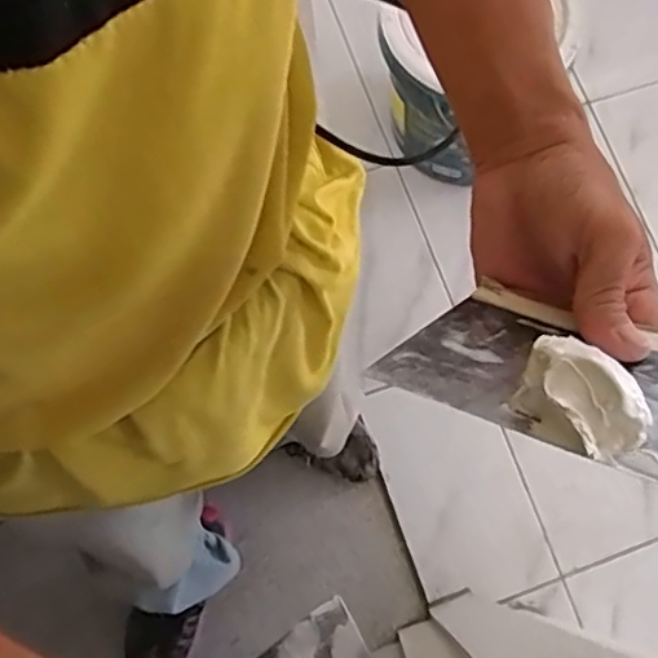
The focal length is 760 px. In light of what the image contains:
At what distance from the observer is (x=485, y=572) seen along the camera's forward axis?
123.2 cm

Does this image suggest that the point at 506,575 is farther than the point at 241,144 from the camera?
Yes

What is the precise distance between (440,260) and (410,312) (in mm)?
112

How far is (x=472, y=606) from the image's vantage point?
1.202 meters

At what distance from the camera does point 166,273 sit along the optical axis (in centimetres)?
32.9

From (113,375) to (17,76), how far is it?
157 mm

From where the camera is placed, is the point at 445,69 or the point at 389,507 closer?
the point at 445,69

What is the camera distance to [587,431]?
0.266 meters

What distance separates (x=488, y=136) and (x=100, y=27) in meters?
0.200

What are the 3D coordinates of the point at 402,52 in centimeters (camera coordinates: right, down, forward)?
(11.2, -40.6, 113.8)

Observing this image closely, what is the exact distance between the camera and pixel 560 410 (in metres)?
0.278

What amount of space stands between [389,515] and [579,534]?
0.328 meters

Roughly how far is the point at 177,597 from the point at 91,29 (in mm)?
950

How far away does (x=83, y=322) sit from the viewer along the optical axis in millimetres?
328

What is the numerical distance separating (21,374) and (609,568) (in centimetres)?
113.0

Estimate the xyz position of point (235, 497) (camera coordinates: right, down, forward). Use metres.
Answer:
(-0.160, 0.298, 1.361)

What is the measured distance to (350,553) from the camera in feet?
4.203

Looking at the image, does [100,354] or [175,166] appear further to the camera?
[100,354]

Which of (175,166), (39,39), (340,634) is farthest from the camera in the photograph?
(340,634)

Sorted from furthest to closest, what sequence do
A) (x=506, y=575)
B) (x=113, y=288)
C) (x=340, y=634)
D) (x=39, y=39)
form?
(x=506, y=575) → (x=340, y=634) → (x=113, y=288) → (x=39, y=39)

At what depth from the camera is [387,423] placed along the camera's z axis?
1.314 m

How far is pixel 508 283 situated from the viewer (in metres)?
0.371

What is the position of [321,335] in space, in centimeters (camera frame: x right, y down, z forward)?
(-0.4, 0.5, 50.7)
